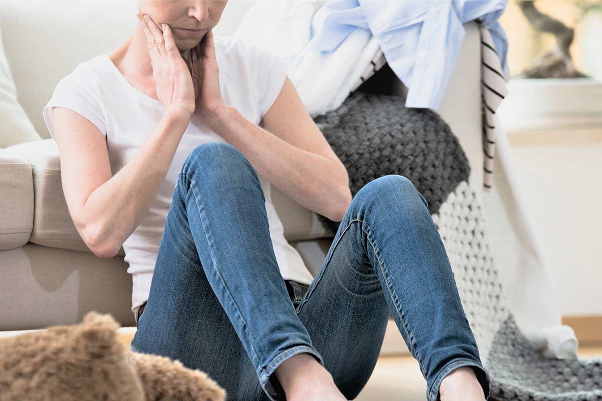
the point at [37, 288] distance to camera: 202.5 centimetres
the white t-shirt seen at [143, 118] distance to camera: 194.3 centimetres
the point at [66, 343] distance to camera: 119.9 centimetres
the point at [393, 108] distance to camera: 236.1 centimetres
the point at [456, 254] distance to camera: 229.9 centimetres
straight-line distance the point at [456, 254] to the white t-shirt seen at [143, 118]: 78.2 centimetres
